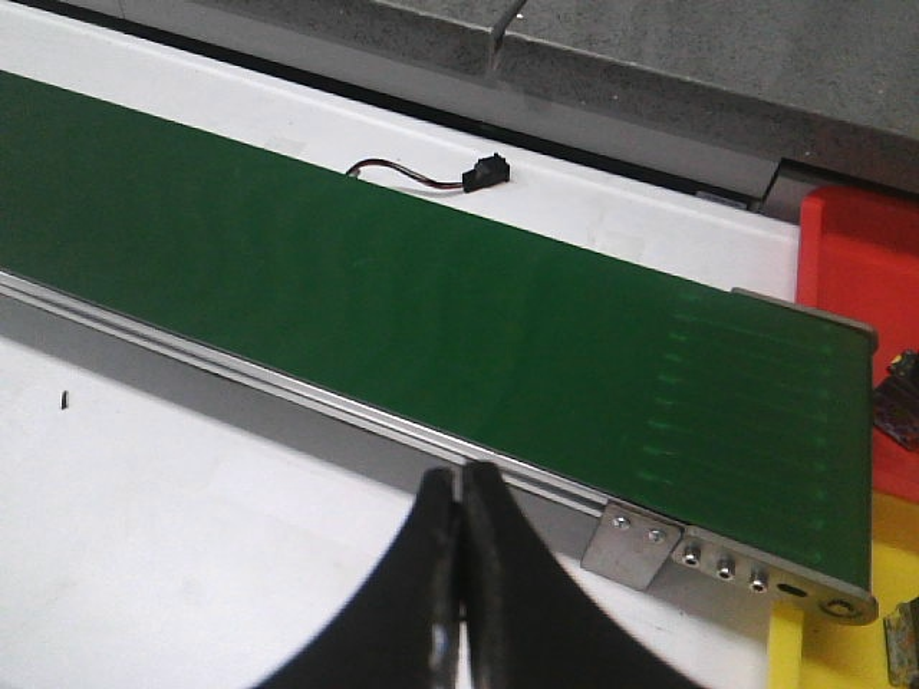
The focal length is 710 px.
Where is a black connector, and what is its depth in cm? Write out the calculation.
Location: (493, 171)
Edges: (463, 180), (508, 165)
Apparent size = √((508 − 463)² + (180 − 165)²) = 47 px
Physical size ≈ 3.9 cm
Distance = focal length × physical size ÷ apparent size = 710 × 3.9 ÷ 47 = 58.9 cm
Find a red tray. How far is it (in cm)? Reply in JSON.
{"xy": [859, 236], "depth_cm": 52.4}
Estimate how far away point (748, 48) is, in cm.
52.4
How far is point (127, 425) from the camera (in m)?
0.400
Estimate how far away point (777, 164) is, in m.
0.531
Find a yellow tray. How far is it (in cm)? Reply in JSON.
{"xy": [814, 653], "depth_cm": 33.9}
